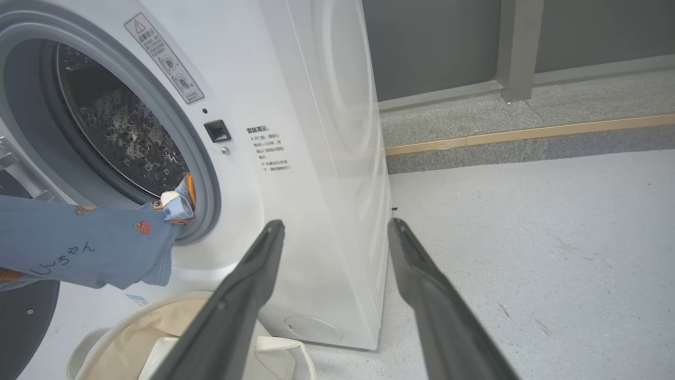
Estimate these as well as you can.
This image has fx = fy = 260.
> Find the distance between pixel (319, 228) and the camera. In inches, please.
12 in
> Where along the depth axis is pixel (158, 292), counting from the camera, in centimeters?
53 cm
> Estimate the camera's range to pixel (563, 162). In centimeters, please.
77 cm
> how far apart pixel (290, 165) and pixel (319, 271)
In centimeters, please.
16 cm
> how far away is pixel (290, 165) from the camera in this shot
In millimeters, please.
249 mm
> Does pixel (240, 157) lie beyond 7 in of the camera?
yes
